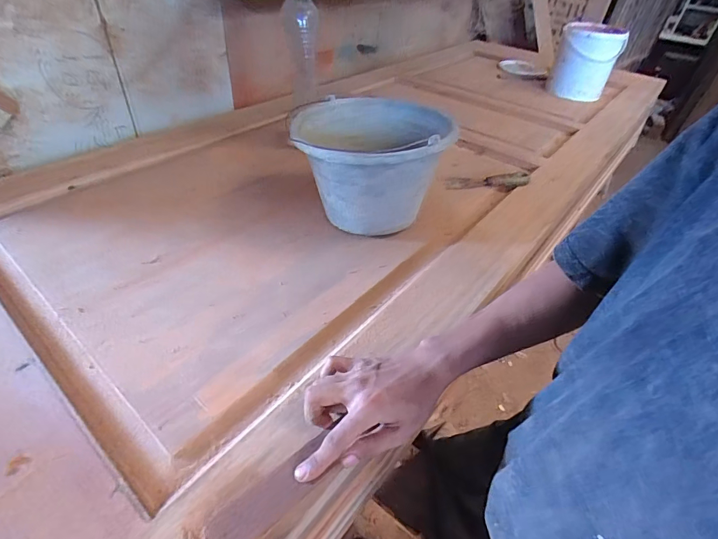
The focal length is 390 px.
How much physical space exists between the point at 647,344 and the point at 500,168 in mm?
675

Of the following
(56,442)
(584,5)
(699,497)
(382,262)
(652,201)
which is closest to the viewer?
(699,497)

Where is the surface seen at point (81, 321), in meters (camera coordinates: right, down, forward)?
(-0.349, 0.065, 0.485)

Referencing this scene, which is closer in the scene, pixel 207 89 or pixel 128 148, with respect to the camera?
pixel 128 148

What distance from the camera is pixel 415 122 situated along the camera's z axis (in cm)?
68.4

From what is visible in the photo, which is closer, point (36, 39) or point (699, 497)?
point (699, 497)

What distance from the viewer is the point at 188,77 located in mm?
1046

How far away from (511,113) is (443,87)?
28.7cm

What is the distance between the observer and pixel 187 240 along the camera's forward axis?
60.8 cm

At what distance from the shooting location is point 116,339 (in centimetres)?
46.9

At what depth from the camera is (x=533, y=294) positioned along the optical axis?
424 mm

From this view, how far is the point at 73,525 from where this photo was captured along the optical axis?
319 mm

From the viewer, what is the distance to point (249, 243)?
24.42 inches

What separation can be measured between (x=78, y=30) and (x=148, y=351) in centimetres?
80.0

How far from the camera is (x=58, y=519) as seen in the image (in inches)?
12.64

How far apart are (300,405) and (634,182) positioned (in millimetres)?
375

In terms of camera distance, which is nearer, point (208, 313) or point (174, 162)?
point (208, 313)

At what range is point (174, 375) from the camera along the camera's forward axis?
1.436ft

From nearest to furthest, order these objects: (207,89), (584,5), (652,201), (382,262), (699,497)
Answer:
(699,497)
(652,201)
(382,262)
(207,89)
(584,5)

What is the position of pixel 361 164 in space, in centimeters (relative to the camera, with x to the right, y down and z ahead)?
(0.4, -13.9, 51.0)

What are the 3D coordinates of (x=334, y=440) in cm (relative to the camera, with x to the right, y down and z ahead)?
(-2.2, 15.2, 34.5)

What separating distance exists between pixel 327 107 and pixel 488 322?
444 millimetres

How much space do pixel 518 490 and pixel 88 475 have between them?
1.232 feet
